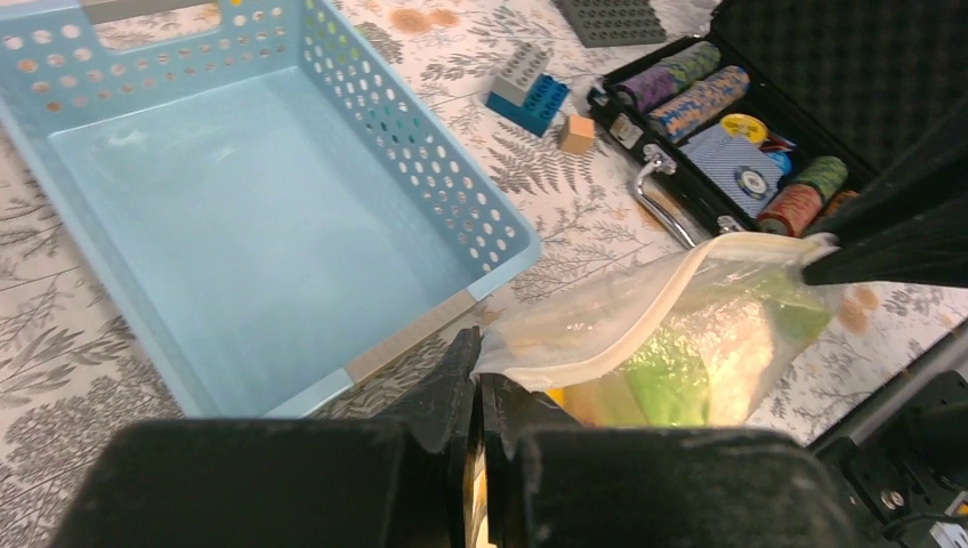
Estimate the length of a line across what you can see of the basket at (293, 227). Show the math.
True size ≈ 21.6 cm
Edge pixels: (85, 255), (384, 64)
Size in the image = √((384 - 85)² + (255 - 64)²) = 355 px
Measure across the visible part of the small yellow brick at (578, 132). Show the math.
True size ≈ 3.4 cm
Edge pixels: (571, 154), (583, 118)
Size in the image = √((583 - 571)² + (154 - 118)²) = 38 px
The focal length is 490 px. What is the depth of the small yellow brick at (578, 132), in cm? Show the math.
Distance = focal length × true size / size in the image = 490 × 3.4 / 38 = 43.8 cm
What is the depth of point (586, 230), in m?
0.434
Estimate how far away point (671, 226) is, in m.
0.456
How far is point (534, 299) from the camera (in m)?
0.384
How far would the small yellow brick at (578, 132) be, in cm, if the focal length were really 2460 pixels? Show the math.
Distance = focal length × true size / size in the image = 2460 × 3.4 / 38 = 220.1 cm
